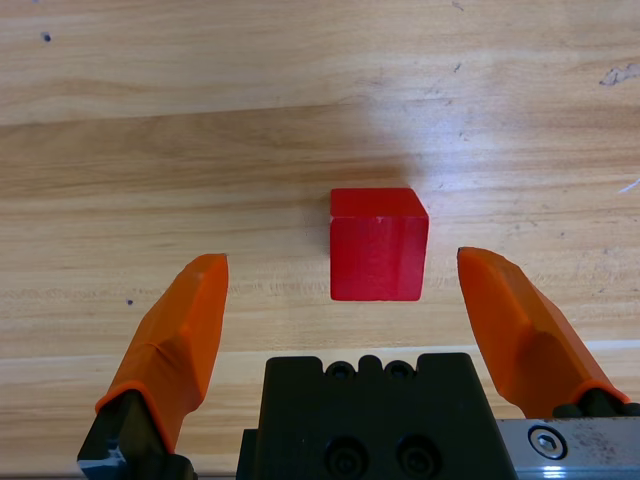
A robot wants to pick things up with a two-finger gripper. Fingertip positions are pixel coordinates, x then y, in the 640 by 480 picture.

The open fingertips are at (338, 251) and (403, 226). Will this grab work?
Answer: No

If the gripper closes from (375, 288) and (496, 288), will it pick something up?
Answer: No

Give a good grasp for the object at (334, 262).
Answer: [[307, 231], [436, 232]]

